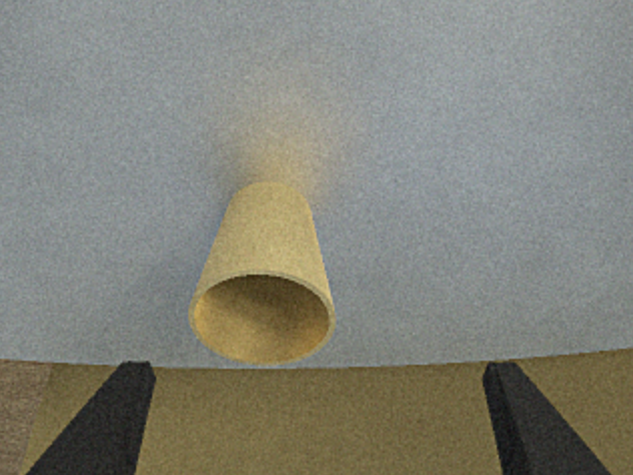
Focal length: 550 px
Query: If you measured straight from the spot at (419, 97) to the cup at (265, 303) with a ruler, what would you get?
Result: 141 mm
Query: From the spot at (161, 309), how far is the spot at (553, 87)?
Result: 292 mm
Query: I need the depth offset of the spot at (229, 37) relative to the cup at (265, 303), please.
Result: -57 mm
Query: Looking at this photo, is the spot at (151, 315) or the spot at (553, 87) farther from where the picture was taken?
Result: the spot at (151, 315)
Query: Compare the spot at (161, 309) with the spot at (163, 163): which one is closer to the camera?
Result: the spot at (163, 163)
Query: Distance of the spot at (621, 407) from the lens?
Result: 766 mm
